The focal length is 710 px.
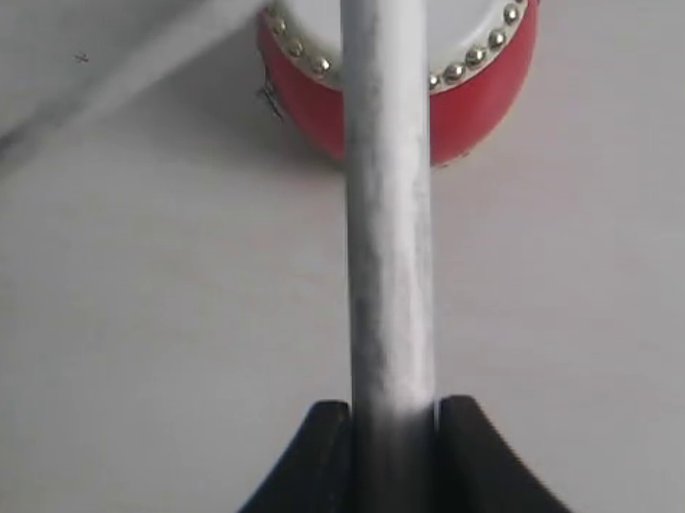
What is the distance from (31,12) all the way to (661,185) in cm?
38.3

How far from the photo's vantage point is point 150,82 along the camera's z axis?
0.426 meters

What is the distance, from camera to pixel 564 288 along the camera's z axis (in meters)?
0.368

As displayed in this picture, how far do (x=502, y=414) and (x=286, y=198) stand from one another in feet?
0.539

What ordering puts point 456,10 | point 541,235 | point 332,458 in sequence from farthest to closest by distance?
1. point 541,235
2. point 456,10
3. point 332,458

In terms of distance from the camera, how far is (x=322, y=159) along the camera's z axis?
1.321ft

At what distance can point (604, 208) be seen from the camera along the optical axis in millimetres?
378

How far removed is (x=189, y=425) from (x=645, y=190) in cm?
27.1

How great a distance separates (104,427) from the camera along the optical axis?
14.74 inches

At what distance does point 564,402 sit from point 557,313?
4.6cm

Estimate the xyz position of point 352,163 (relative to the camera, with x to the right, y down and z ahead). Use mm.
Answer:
(2, -14, 109)

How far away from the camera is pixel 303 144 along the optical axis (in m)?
0.406

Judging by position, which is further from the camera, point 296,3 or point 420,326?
point 296,3

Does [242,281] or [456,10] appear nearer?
[456,10]

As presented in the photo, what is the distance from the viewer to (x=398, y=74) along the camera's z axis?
0.106 metres

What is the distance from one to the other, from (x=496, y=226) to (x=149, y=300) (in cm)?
19.2

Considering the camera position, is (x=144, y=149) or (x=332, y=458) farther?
(x=144, y=149)

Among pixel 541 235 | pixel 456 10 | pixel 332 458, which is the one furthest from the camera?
pixel 541 235

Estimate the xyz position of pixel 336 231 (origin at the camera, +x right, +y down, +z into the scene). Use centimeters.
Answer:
(-0.3, -1.4, 39.0)

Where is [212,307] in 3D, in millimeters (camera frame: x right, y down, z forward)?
(-69, 27, 386)

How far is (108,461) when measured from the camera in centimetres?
36.9

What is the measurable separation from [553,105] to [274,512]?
0.358 meters

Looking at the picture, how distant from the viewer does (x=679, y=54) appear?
1.309 feet
